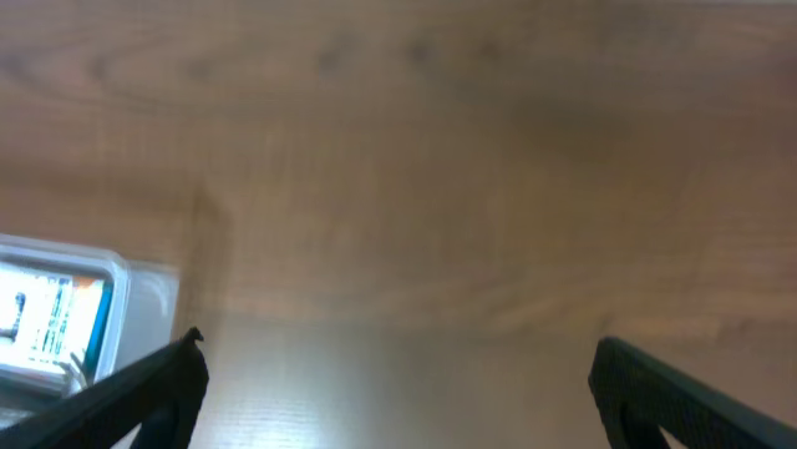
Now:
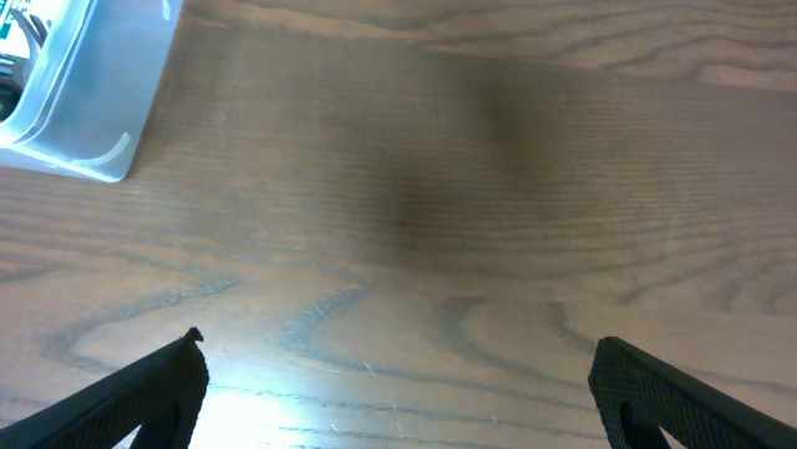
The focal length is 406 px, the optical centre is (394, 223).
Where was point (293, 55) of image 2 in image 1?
[260, 339]
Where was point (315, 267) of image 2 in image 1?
out of view
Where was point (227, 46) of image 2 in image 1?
[211, 335]
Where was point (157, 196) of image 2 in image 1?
out of view
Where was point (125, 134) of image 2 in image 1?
hidden
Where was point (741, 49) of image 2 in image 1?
[648, 298]
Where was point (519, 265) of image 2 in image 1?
out of view
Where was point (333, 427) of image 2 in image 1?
out of view
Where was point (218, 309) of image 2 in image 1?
out of view
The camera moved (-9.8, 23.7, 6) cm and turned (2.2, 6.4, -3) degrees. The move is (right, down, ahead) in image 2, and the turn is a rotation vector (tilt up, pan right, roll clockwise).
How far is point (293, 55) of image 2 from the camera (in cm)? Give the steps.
Match in image 1: (260, 339)
Lens distortion: small
Corrected for the turn = (260, 339) rotated by (-2.2, -6.4, 3) degrees = (199, 353)
Parallax in y = 353 - 55 = 298 px
Pixels from centre = 353 - 223 = 130 px
Depth = (focal length * move down - pixels from centre * move ahead) / parallax = (406 * 23.7 - 130 * 6) / 298 = (9622.2 - 780) / 298 = 8842.2 / 298 = 29.7 cm
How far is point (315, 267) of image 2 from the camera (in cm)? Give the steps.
Match in image 1: out of view, so can't triangulate
Estimated depth ~ 26.4 cm
